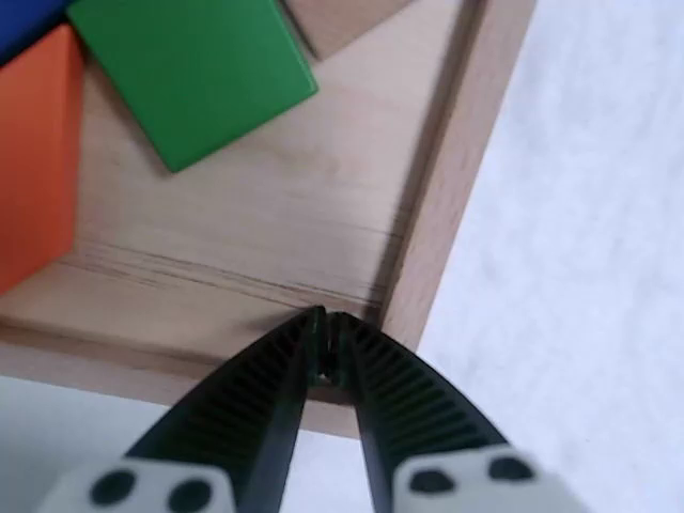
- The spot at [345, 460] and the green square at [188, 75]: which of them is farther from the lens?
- the spot at [345, 460]
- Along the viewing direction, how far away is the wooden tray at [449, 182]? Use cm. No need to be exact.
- 12 centimetres
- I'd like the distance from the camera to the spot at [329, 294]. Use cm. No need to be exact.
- 13 centimetres
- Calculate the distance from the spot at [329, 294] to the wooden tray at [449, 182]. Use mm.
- 42 millimetres
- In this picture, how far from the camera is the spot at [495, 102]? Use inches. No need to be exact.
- 4 inches
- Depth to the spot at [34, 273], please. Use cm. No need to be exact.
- 12 centimetres
